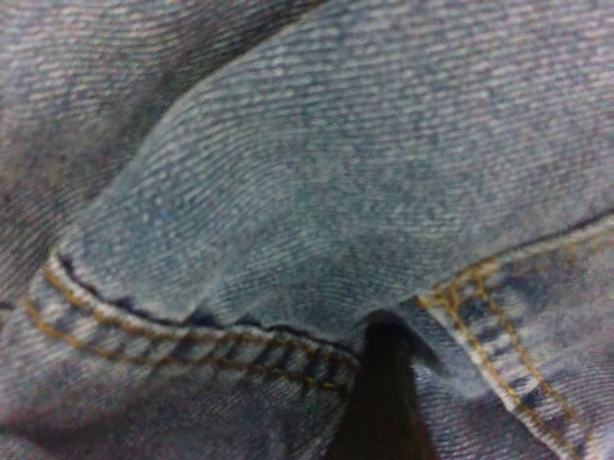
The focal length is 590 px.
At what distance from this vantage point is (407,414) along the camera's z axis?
9.0 cm

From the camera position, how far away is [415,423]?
88mm

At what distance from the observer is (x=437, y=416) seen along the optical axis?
4.46 inches

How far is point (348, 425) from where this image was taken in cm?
9.0

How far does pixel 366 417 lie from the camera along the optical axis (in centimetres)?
8.9

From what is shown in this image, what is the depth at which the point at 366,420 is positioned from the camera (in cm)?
8.9

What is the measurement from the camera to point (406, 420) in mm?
88

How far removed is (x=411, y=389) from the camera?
9.8 cm
